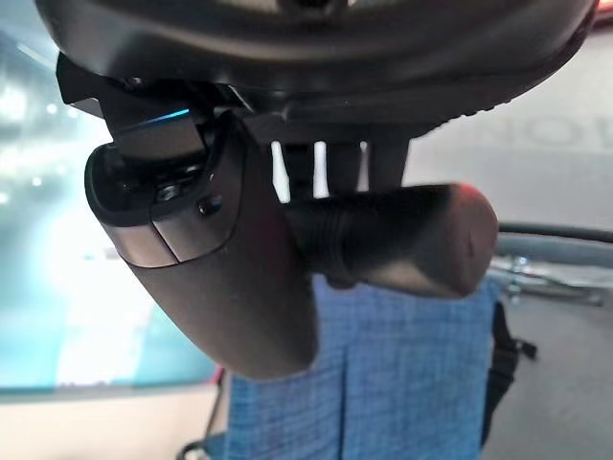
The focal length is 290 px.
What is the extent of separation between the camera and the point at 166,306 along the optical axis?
2.85 inches

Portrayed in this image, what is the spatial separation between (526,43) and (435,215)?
0.041 meters

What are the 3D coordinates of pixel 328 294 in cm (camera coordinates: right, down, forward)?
(1.7, 4.2, 21.8)

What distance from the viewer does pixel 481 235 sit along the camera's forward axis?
86 mm

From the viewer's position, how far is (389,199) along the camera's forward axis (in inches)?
3.42

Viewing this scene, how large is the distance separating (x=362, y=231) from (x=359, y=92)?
4.3 cm

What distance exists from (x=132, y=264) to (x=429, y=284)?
0.076m

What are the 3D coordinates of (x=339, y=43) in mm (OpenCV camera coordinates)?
(5, -29, 43)

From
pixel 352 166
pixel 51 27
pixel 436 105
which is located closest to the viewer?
pixel 51 27

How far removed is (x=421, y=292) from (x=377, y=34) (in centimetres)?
6.9

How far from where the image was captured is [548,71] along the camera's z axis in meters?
0.055

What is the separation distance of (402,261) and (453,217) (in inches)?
0.70

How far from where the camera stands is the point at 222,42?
41 millimetres

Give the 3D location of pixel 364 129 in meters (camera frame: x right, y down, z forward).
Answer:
(0.016, -0.029, 0.077)

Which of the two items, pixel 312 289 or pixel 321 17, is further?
pixel 312 289

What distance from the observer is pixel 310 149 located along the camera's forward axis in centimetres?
12.3

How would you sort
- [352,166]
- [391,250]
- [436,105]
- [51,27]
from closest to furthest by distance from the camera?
1. [51,27]
2. [436,105]
3. [391,250]
4. [352,166]

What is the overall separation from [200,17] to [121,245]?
45 mm

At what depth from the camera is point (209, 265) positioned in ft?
0.208

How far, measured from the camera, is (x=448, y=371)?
0.917 feet

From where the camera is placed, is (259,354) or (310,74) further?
(259,354)

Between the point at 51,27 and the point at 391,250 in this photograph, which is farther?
the point at 391,250

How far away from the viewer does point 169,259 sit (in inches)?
2.43
